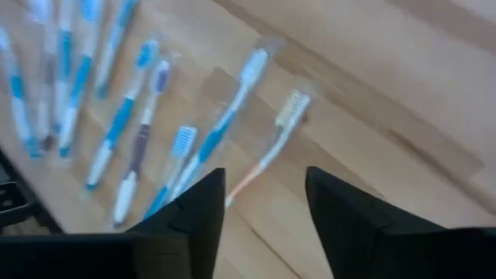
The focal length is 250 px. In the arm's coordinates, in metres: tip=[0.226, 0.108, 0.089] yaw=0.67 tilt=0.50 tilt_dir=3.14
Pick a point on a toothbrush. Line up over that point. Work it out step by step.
Toothbrush: pixel (149, 51)
Going straight down, the gripper lands at: (308, 154)
Offset right in the image ≈ -0.155 m
Offset up in the image ≈ 0.094 m
Image right, in the arm's axes = (cos(yaw), sin(yaw)) = (cos(0.67), sin(0.67)) = (0.784, 0.621)
Image up, in the arm's axes = (-sin(yaw), cos(yaw)) = (-0.621, 0.784)
Move = offset right × image right + offset up × image up = -0.155 × (0.784, 0.621) + 0.094 × (-0.621, 0.784) = (-0.180, -0.023) m
Target = tip + move = (0.226, 0.108) + (-0.180, -0.023) = (0.046, 0.085) m
Length of the move = √((-0.180)² + (-0.023)²) = 0.181 m
Lined up before the move (within 0.02 m)? 0.181 ≥ 0.02, so no
